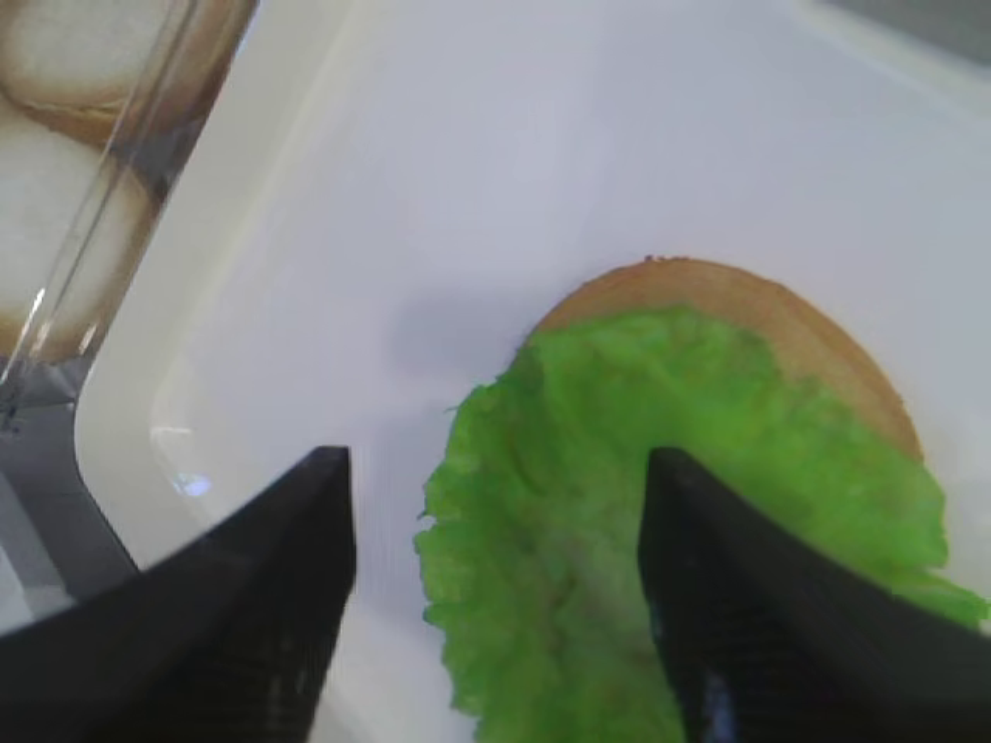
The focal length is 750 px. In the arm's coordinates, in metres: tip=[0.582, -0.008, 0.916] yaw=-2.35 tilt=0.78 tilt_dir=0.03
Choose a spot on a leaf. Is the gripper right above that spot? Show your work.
Leaf: at (592, 480)
Going straight down, the gripper lands at: (633, 489)
Offset right in the picture ≈ -0.010 m
Offset up in the picture ≈ 0.001 m
Picture right, in the arm's axes = (cos(yaw), sin(yaw)) = (cos(-2.35), sin(-2.35)) = (-0.703, -0.711)
Picture up, in the arm's axes = (-sin(yaw), cos(yaw)) = (0.711, -0.703)
Move = offset right · picture right + offset up · picture up = -0.010 · (-0.703, -0.711) + 0.001 · (0.711, -0.703) = (0.008, 0.006) m
Goal = tip + move = (0.582, -0.008) + (0.008, 0.006) = (0.590, -0.002) m
Distance to move = √(0.008² + 0.006²) = 0.010 m
Lined up (within 0.02 m)? 0.010 < 0.02, so yes
